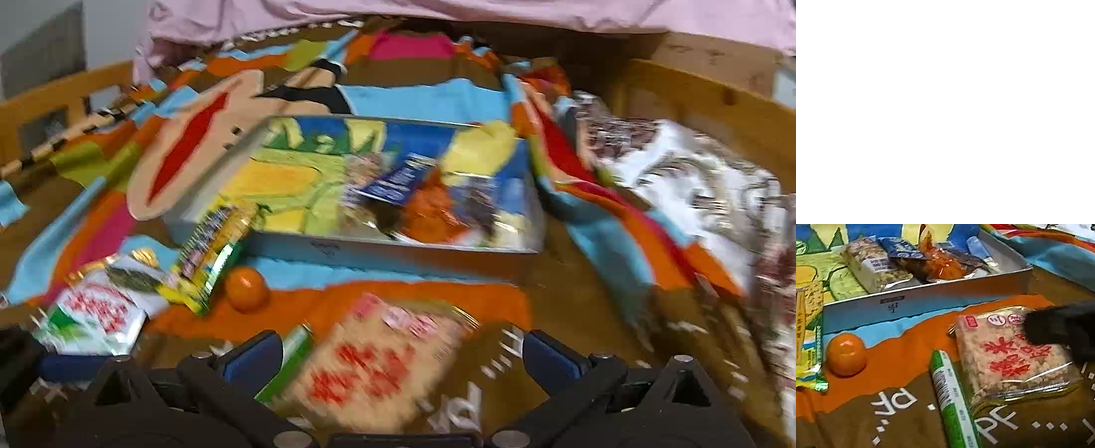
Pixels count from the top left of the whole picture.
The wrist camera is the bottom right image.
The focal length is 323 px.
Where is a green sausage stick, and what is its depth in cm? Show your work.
Pixel: (963, 438)
Edges: (949, 446), (979, 439)
Apparent size = √((979 − 949)² + (446 − 439)²) = 31 px
Physical size ≈ 1.7 cm
Depth = focal length × physical size ÷ apparent size = 323 × 1.7 ÷ 31 = 17.7 cm
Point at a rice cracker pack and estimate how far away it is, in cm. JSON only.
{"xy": [1013, 356], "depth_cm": 22.4}
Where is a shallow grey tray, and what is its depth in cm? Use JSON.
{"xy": [949, 295], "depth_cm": 31.5}
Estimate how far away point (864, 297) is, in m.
0.281
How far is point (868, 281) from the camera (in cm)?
33.4
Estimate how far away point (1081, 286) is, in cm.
34.6
